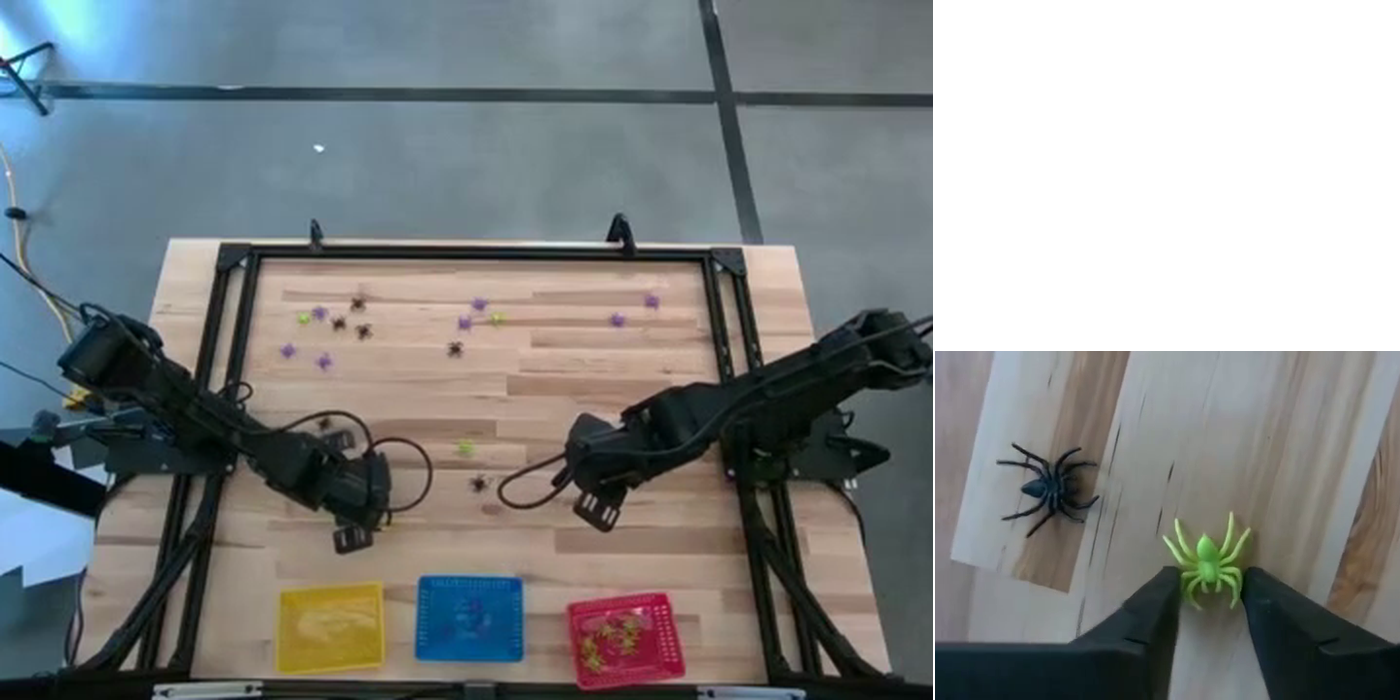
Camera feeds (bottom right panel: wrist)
### How far off is the black spider at column 1047, row 489 from the spot at column 1330, row 548? Report lengths in inches.
Roughly 3.2 in in a straight line.

### Please determine how far apart the spot at column 1229, row 566 and the spot at column 1213, row 452 are. Report lengths in inches.
1.2 in or so.

### Range to the spot at column 1059, row 502? Report lengths in inches.
The camera is 3.7 in from the spot at column 1059, row 502.

### How far is the spot at column 1274, row 466 located from the spot at column 1225, row 615? Report lengths in inches.
Close to 1.7 in.

### depth of the spot at column 1274, row 466
Report lengths in inches.
3.2 in from the camera.

### From the camera's point of view, is the spot at column 968, row 502 more than 1.6 in away? (yes/no)
Yes

